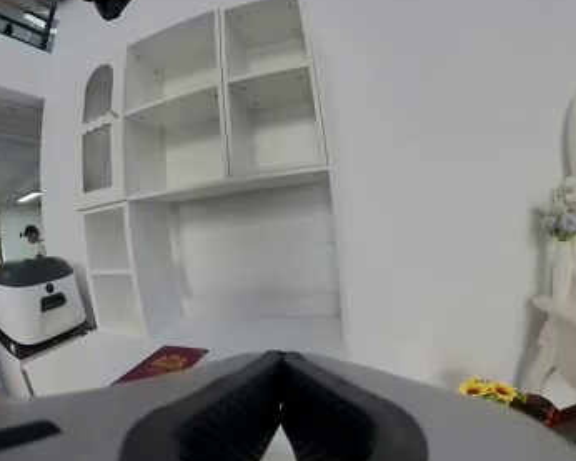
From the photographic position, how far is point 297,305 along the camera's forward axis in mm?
948

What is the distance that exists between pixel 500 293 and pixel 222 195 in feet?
3.815

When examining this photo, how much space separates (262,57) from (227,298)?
1.015m

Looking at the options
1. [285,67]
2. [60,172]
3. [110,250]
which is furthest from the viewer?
[60,172]

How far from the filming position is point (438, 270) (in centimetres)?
81.8

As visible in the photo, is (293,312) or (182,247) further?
(182,247)

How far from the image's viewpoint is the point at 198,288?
1.061 meters

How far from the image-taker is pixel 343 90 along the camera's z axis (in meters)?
0.838

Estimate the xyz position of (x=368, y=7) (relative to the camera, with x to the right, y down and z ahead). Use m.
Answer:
(0.326, -0.896, 0.786)

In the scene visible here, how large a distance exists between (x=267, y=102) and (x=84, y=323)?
1.546 m

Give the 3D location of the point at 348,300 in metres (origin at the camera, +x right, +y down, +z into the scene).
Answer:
(0.178, 0.204, 0.706)

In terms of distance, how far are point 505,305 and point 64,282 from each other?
2095 mm

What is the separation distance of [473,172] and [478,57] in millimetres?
467

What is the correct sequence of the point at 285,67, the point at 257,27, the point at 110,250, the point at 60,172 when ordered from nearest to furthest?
the point at 285,67 → the point at 257,27 → the point at 110,250 → the point at 60,172

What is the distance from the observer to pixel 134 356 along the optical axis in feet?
2.161

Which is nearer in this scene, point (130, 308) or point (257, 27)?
point (257, 27)

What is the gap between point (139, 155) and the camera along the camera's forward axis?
33.70 inches

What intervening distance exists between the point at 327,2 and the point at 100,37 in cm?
143.3

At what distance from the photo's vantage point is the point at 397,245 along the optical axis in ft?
2.764

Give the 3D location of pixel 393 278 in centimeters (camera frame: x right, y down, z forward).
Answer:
(38.0, 17.3, 85.4)

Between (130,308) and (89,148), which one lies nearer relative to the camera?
(89,148)

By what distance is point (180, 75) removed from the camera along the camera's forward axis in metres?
0.974

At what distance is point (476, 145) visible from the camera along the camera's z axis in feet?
2.473
